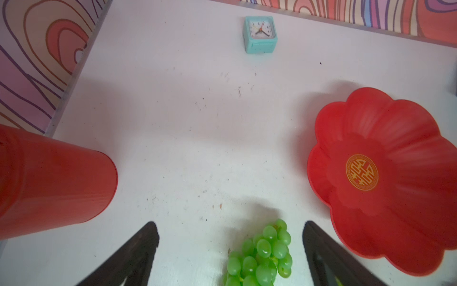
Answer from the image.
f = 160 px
From the look of it, the fruit bowl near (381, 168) is 29 centimeters from the camera.
The lateral shift required before the jaws line up with the fruit bowl is 28 centimeters to the right.
